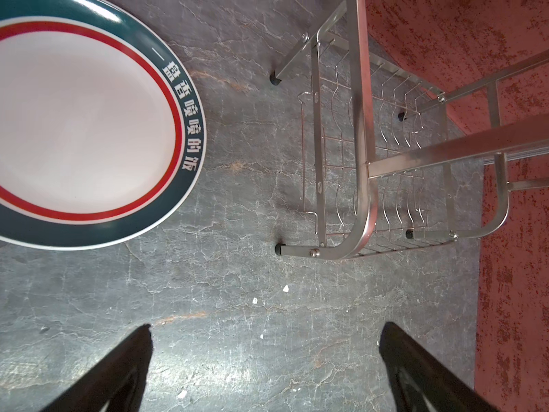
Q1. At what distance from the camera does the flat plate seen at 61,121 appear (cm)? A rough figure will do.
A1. It's roughly 18 cm from the lens.

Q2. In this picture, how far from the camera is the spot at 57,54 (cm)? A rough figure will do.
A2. The spot at 57,54 sits about 18 cm away.

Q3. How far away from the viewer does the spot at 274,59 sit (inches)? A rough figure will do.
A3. About 13 in.

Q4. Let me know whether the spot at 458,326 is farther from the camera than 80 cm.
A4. No.

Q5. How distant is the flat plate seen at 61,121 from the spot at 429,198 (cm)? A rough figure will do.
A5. It's about 63 cm.

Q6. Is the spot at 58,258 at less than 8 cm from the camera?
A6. No.

